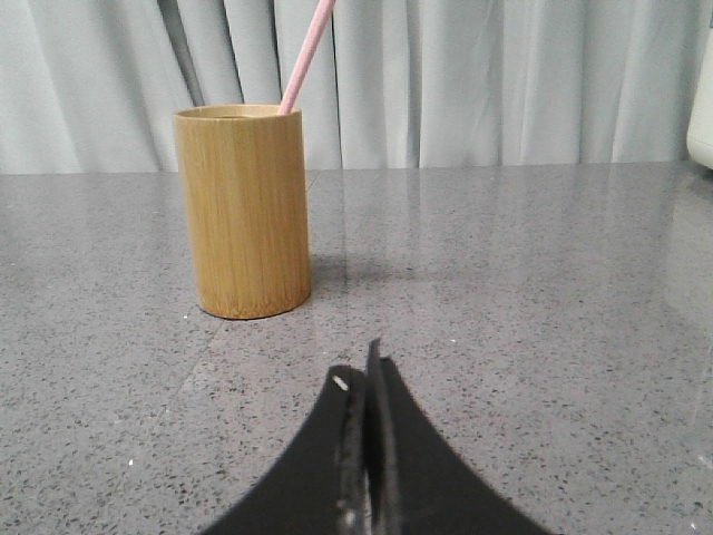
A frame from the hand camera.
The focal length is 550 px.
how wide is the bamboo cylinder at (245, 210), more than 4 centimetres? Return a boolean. true
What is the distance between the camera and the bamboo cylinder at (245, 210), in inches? 13.3 inches
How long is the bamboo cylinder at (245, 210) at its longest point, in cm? 14.9 centimetres
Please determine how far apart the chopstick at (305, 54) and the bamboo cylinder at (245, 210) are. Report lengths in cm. 9.9 centimetres
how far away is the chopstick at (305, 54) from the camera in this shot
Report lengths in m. 0.321 metres
